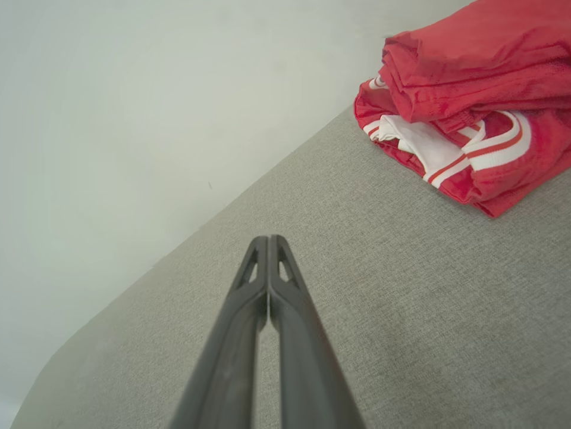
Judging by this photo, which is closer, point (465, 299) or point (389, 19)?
point (465, 299)

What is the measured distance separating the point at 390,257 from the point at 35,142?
27.95 inches

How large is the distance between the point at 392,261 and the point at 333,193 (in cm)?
13.1

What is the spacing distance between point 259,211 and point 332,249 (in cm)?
18.1

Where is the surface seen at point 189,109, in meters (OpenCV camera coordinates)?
(-0.195, -0.211, 0.599)

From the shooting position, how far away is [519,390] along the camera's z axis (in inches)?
5.18

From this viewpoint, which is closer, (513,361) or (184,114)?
(513,361)

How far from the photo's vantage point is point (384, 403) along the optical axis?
0.160 m

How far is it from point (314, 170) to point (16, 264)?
767mm

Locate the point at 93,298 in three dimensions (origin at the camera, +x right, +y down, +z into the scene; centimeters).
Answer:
(-51.6, 22.3, 74.5)

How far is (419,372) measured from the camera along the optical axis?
0.160 meters

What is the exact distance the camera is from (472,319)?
163 millimetres

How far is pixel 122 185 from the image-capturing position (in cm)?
63.8

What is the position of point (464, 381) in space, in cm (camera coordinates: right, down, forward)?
(9.5, 8.8, 14.6)

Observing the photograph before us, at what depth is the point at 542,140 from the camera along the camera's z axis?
184 millimetres

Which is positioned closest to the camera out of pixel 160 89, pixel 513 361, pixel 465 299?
pixel 513 361

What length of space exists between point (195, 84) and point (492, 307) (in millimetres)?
598

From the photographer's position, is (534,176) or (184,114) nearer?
(534,176)

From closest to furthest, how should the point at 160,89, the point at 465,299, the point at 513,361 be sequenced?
the point at 513,361, the point at 465,299, the point at 160,89

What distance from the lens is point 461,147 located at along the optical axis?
8.31 inches

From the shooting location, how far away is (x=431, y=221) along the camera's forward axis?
0.223 meters

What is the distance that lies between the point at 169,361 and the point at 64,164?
1.738 ft

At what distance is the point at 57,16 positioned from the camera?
1.649 feet
